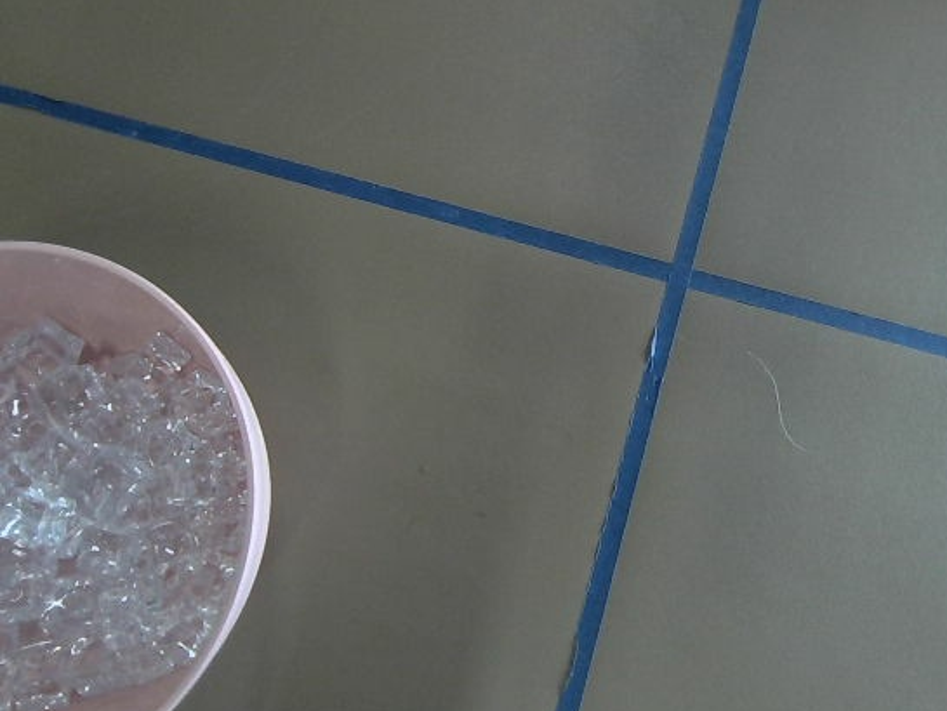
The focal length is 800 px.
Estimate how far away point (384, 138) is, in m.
0.413
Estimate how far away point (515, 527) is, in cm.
38.0
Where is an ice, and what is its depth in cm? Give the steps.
Pixel: (122, 459)
Edges: (124, 353), (124, 687)
Size in pixels = 687 − 353 = 334 px
Actual size ≈ 13.9 cm
Depth = focal length × actual size / size in pixels = 800 × 13.9 / 334 = 33.3 cm
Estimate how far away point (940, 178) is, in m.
0.413
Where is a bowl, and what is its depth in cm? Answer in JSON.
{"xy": [98, 299], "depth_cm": 33.2}
